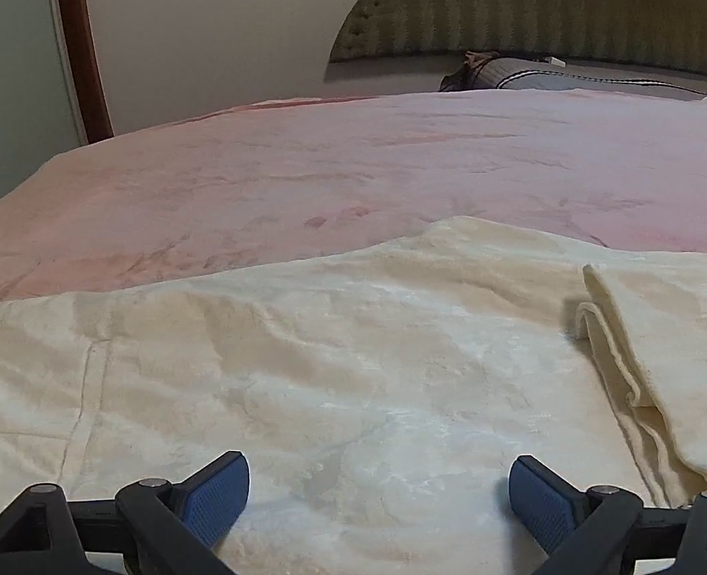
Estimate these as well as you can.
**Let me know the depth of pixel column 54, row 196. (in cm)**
I'd say 51.7 cm.

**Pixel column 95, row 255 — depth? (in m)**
0.366 m.

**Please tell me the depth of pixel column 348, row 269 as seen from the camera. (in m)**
Around 0.282 m.

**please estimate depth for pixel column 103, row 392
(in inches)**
I'd say 8.3 in.

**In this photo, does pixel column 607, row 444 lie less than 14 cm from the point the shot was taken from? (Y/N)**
N.

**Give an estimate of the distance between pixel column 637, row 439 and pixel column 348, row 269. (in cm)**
17.5 cm or so.

